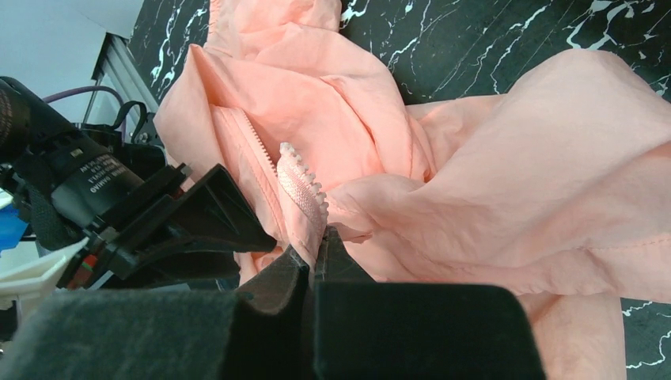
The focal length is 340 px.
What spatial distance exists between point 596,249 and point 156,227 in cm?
23.2

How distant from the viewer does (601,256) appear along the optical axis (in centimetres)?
16.3

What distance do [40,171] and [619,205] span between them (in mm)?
304

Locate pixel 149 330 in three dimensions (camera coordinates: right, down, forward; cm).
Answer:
(-1.7, 1.3, 3.1)

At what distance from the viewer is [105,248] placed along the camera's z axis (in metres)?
0.182

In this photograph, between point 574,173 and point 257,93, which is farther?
point 257,93

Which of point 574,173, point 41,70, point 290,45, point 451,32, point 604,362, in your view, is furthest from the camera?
point 41,70

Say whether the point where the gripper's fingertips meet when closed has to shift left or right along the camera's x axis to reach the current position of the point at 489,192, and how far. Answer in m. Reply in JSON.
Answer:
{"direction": "right", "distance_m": 0.079}

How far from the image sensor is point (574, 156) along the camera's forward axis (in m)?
0.143

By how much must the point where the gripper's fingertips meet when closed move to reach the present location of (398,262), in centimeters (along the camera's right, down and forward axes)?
(5.2, 3.1, 9.1)

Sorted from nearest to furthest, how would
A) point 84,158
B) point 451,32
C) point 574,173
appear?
1. point 574,173
2. point 84,158
3. point 451,32

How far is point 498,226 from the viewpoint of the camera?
0.538ft

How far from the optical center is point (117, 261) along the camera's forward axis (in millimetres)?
184

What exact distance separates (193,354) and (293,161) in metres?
0.091

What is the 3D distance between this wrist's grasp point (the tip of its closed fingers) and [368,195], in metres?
0.062

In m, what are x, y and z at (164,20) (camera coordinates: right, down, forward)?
(-0.256, -0.258, 0.509)

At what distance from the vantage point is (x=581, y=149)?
14.1 centimetres

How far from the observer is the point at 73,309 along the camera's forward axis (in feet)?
0.108

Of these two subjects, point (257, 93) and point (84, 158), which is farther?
point (257, 93)

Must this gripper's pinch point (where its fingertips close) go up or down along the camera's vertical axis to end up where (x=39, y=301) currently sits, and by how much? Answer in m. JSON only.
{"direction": "down", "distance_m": 0.036}

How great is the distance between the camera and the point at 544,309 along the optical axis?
20.2 cm

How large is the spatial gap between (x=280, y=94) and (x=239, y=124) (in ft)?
0.142

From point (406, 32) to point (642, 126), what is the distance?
0.196 metres

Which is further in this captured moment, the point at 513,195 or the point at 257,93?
the point at 257,93

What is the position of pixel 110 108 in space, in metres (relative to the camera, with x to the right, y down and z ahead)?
(-0.409, -0.155, 0.615)

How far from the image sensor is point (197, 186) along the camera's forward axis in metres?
0.233

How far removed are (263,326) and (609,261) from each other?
183 millimetres
